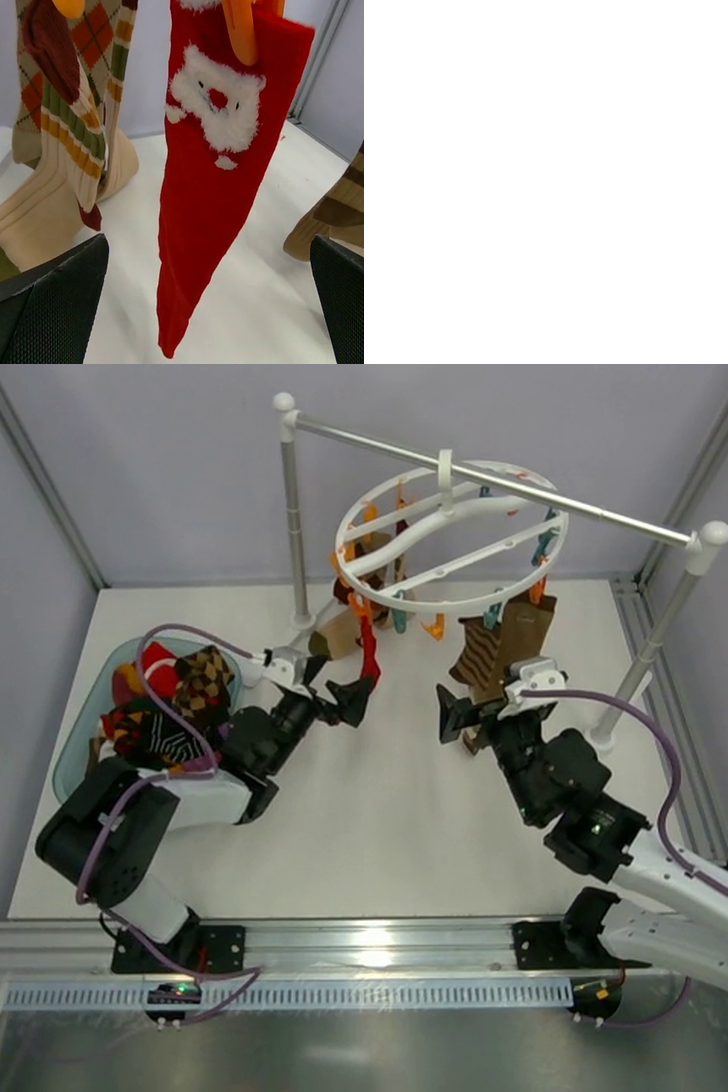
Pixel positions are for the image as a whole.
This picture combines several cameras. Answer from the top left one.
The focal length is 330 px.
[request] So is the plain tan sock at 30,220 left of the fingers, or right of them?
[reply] The plain tan sock at 30,220? left.
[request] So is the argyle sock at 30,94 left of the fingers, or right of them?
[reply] The argyle sock at 30,94? left.
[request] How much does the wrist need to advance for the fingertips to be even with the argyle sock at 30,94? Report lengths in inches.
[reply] 6 in more.
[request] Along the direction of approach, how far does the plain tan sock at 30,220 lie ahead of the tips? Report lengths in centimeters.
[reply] 12 cm more.
